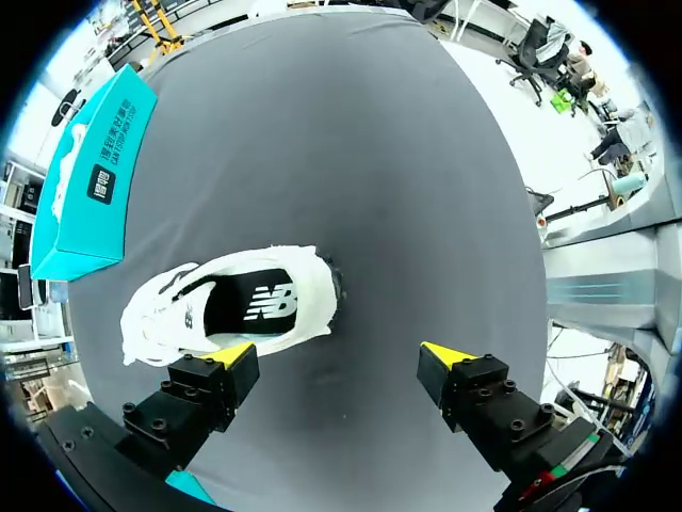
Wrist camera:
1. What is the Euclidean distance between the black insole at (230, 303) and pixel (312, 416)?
6.5 inches.
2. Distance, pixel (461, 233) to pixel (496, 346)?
6.4 inches.
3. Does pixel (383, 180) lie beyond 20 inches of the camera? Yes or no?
No.
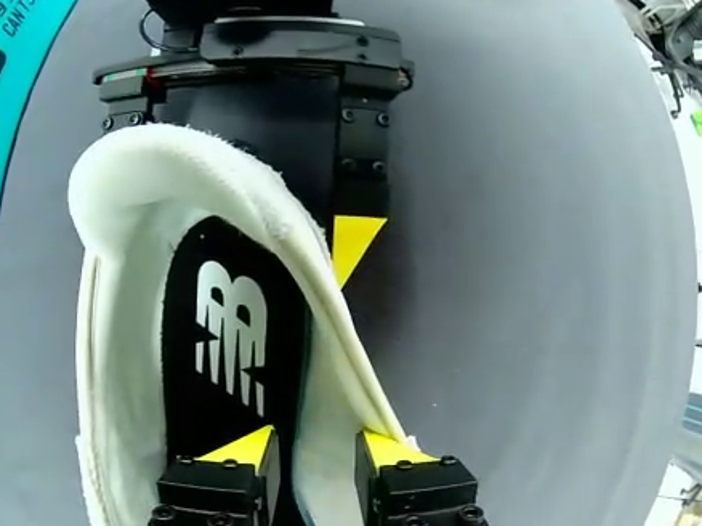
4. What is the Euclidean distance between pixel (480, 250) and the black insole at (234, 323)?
5.3 inches.
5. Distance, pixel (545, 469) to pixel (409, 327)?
6.2 inches.
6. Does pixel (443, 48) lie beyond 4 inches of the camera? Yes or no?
Yes.
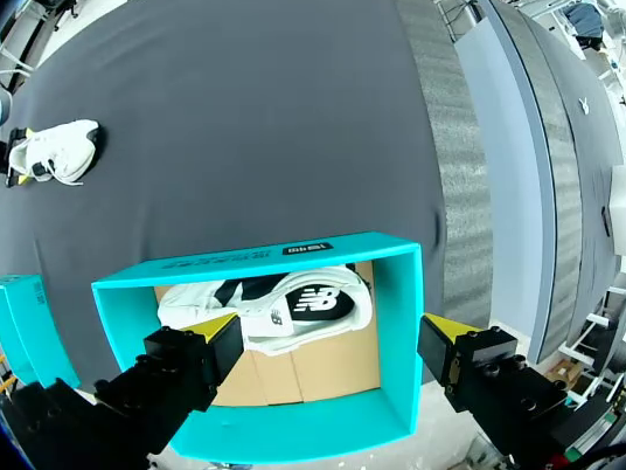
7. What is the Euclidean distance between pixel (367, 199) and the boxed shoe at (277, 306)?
7.9 inches.
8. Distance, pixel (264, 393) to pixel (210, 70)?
21.7 inches.
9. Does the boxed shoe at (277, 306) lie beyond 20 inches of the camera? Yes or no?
No.
